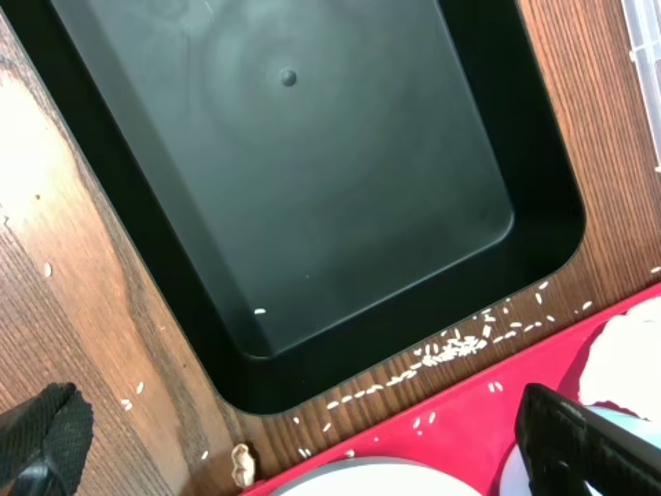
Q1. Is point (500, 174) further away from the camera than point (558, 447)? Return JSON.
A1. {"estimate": true}

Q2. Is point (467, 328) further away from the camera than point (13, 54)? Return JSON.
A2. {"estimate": true}

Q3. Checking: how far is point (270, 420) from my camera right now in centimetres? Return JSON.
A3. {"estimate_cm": 24.4}

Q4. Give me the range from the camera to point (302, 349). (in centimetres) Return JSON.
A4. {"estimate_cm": 23.4}

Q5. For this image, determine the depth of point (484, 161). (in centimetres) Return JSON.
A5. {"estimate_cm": 24.0}

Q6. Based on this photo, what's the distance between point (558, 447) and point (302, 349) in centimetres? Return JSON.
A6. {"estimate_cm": 16.2}

